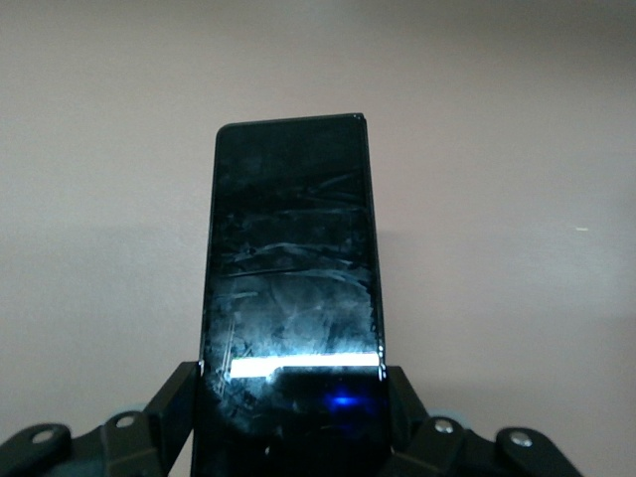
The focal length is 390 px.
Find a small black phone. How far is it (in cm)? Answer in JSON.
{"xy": [292, 397], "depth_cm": 14.4}
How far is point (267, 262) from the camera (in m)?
0.162
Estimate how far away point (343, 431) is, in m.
0.138
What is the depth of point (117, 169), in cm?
32.7
